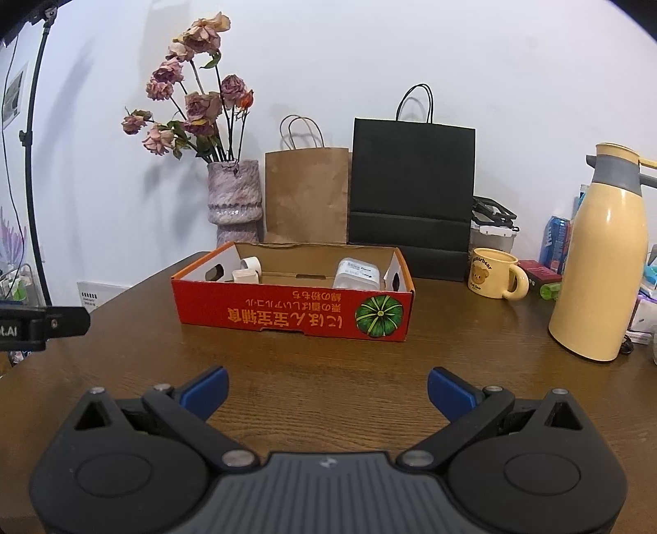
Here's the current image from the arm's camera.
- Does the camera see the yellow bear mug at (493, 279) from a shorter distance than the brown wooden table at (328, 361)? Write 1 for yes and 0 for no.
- 0
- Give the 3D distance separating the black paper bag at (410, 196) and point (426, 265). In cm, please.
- approx. 14.7 cm
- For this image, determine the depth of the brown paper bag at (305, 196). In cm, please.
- approx. 66.2 cm
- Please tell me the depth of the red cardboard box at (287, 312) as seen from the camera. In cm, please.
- approx. 38.6 cm
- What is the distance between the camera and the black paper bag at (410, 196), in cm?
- approx. 57.7 cm
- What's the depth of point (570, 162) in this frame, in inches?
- approx. 21.5 in
